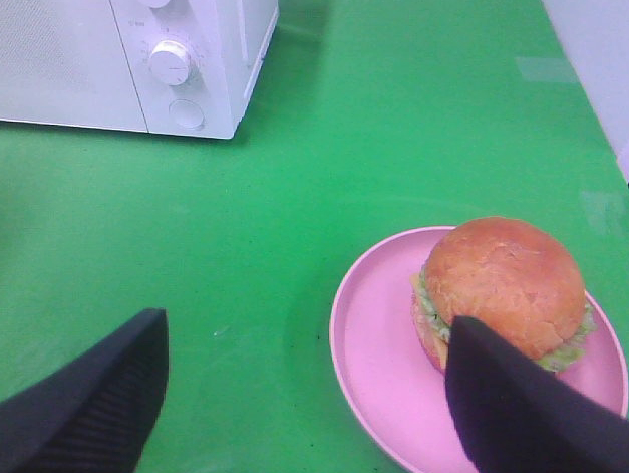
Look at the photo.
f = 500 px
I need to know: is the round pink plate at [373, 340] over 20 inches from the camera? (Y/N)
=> N.
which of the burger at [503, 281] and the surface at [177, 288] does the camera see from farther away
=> The surface at [177, 288].
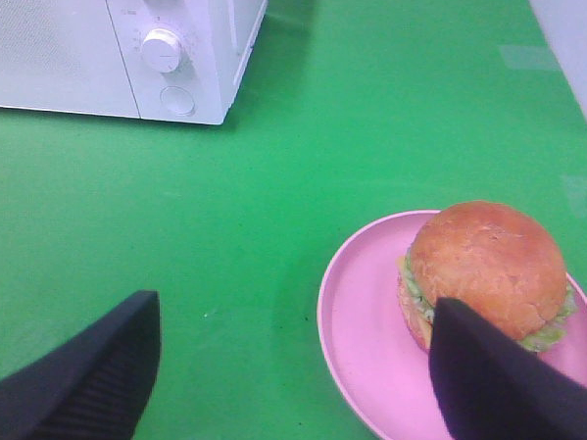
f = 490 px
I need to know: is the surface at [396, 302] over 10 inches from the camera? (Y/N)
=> Y.
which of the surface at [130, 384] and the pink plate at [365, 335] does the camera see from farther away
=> The pink plate at [365, 335].
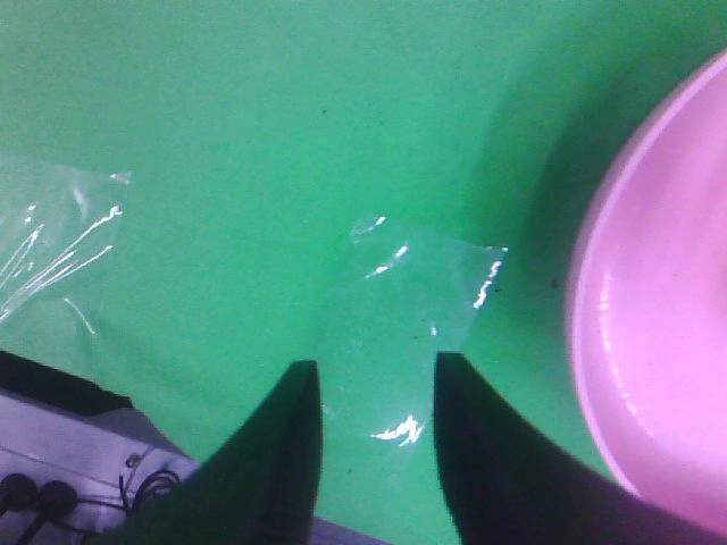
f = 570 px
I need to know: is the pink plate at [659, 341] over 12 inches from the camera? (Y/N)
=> N.
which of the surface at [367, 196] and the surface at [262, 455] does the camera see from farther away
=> The surface at [367, 196].
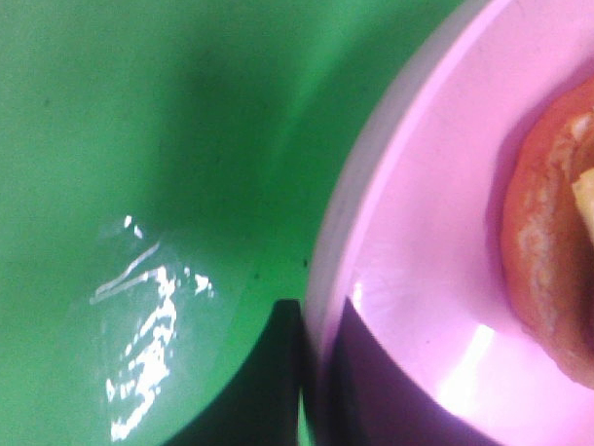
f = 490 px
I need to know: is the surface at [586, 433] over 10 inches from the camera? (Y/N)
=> N.
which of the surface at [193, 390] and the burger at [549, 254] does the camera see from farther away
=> The surface at [193, 390].
